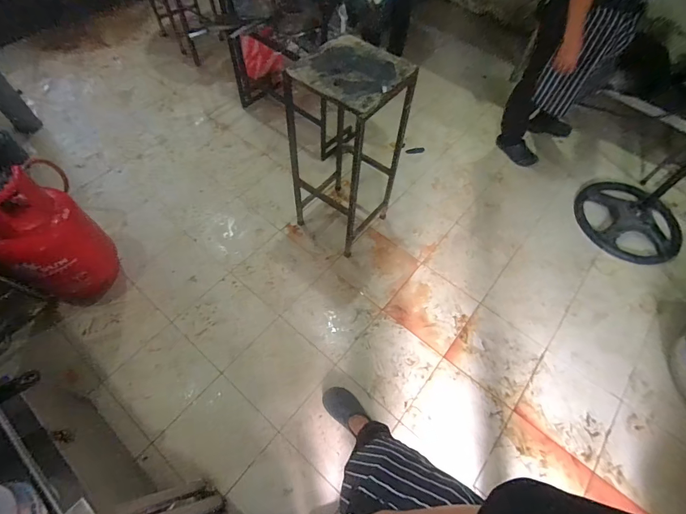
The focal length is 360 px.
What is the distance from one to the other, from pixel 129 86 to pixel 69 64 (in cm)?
40.4

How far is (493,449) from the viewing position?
124.2cm

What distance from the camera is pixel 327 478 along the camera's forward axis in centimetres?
117.2

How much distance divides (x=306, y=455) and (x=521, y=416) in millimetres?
791

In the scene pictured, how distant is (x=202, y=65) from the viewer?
214.0 cm

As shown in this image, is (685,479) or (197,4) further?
(197,4)

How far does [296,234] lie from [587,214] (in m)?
1.442

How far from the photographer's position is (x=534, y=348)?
143.1cm

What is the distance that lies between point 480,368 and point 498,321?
23.5cm

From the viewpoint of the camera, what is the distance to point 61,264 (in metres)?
1.232

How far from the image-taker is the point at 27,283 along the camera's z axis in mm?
1269

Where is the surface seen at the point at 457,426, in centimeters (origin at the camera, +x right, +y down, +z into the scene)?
(40.9, 60.5, 126.8)

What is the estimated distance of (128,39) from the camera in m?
2.197

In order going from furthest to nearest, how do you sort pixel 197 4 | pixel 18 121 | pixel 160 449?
pixel 197 4
pixel 18 121
pixel 160 449

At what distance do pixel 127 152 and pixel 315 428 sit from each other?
155.8 centimetres

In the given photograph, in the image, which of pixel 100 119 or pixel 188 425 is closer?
pixel 188 425

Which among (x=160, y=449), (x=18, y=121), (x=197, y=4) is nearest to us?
(x=160, y=449)

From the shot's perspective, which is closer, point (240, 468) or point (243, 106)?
point (240, 468)

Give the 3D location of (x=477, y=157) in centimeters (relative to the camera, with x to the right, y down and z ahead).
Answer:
(73.4, -54.3, 193.2)

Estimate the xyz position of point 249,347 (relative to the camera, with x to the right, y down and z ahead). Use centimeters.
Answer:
(-36.6, 35.7, 139.6)

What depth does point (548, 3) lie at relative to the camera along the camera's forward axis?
1.356m

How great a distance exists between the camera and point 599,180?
195.9cm

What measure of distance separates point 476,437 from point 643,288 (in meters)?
1.121
